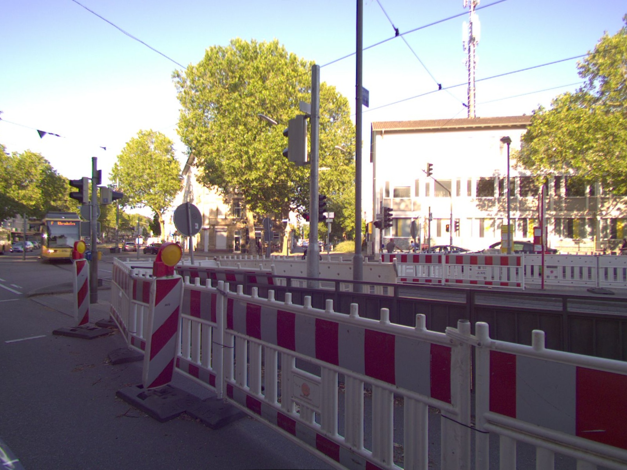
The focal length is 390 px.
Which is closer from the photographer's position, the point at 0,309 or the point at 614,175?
the point at 0,309

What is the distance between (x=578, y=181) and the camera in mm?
31502

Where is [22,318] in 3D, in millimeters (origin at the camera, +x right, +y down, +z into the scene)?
(-5495, 1524, 7039)

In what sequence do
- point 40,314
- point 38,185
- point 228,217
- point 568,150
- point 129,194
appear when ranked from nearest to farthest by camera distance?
point 40,314 < point 568,150 < point 228,217 < point 129,194 < point 38,185

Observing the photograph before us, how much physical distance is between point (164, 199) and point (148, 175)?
5053 millimetres

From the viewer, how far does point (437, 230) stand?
38.4m

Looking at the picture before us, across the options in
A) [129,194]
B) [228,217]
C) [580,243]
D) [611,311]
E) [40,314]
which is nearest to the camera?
[40,314]

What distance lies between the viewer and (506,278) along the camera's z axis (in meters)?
12.8

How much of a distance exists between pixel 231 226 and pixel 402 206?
79.7ft

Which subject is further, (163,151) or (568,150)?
(163,151)

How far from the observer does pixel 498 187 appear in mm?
37341

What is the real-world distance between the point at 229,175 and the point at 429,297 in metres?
27.4

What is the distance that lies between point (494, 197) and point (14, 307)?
37604 mm

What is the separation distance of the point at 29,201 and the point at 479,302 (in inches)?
3041

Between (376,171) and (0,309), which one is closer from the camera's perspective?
(0,309)

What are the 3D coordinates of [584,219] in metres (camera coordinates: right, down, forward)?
(24.33, -1.32, 36.88)

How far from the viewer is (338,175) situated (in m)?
47.5

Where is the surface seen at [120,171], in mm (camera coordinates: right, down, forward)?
(-29275, -9348, 57606)

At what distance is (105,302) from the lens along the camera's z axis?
8892mm

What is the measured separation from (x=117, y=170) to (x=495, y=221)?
51305 mm

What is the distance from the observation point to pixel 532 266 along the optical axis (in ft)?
41.0

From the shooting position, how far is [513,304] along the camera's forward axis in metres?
9.46

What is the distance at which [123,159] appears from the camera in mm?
57225
